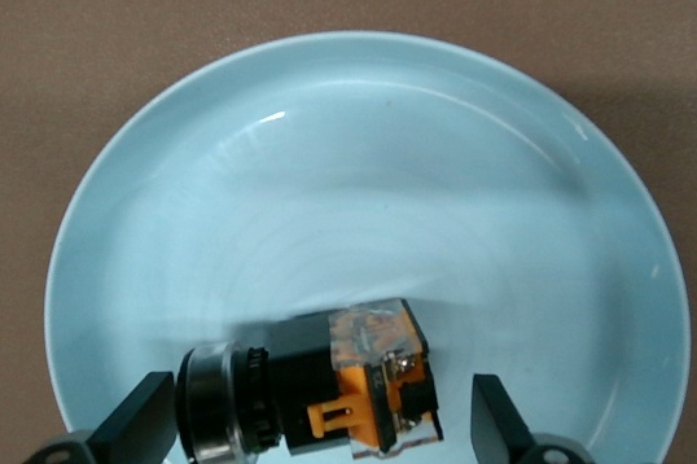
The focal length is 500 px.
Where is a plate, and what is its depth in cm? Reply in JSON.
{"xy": [323, 170], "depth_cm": 14.9}
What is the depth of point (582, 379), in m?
0.154
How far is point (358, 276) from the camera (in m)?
0.156
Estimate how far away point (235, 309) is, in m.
0.161
